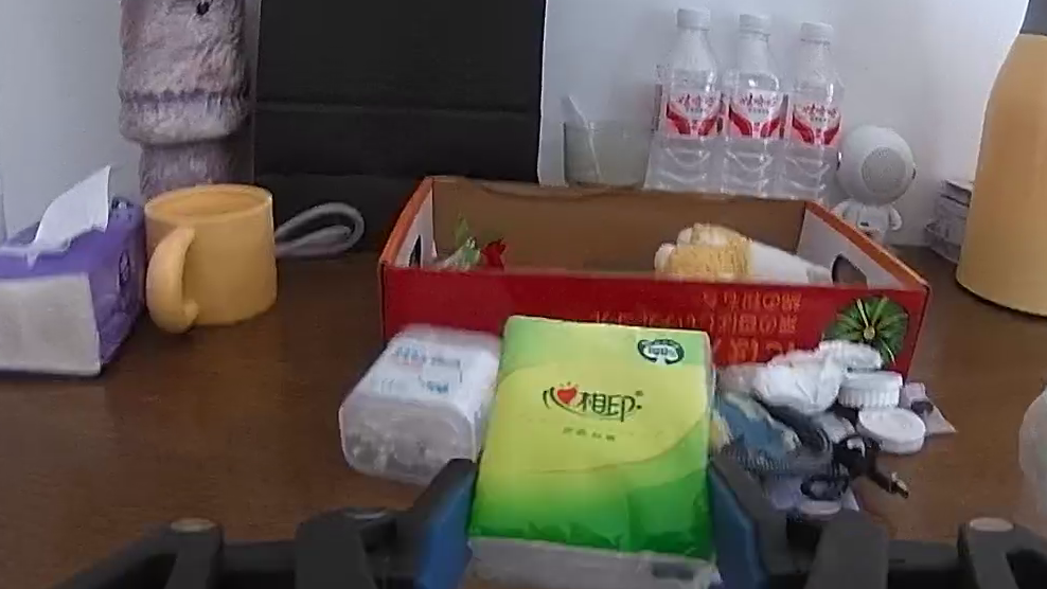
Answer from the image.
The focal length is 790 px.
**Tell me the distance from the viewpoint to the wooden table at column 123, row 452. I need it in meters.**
0.344 m or so.

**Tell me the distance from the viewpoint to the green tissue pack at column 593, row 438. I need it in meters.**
0.156 m or so.

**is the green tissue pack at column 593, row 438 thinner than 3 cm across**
Nope

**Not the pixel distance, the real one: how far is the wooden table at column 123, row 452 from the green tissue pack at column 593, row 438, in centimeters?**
Just about 30.8 cm.

